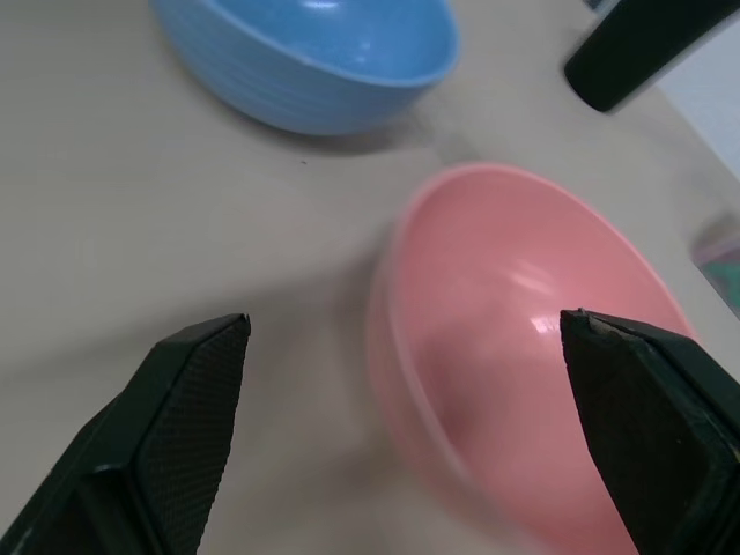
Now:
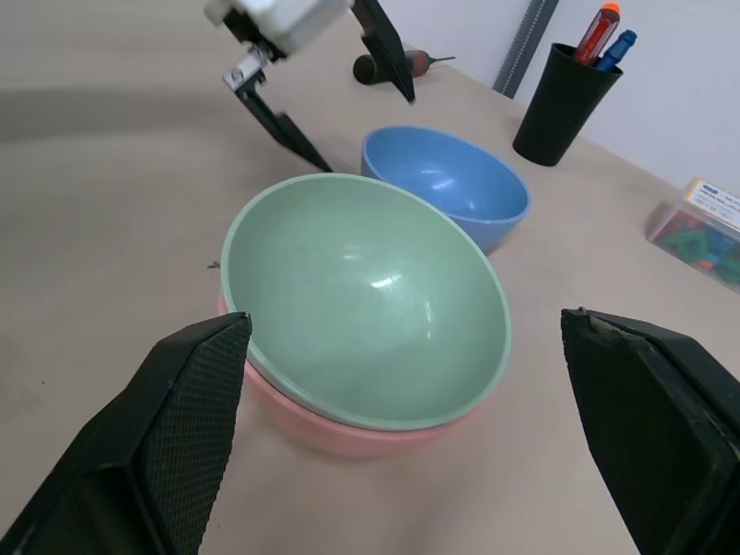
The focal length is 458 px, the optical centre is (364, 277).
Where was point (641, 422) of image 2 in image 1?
on the gripper
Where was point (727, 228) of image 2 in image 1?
out of view
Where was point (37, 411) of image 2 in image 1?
out of view
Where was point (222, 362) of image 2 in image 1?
on the gripper
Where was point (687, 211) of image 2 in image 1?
out of view
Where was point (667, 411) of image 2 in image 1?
on the gripper
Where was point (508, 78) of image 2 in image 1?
out of view
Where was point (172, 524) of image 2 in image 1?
on the gripper
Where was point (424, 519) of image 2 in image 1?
out of view
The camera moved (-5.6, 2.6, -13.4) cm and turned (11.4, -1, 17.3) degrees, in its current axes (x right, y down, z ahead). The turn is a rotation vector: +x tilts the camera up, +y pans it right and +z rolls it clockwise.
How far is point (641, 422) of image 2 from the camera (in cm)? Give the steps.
Same point in image 1: it moves with the camera, so can't triangulate
Estimated depth ≈ 7.0 cm
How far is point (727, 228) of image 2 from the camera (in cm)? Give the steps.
Same point in image 1: out of view, so can't triangulate
Estimated depth ≈ 43.4 cm
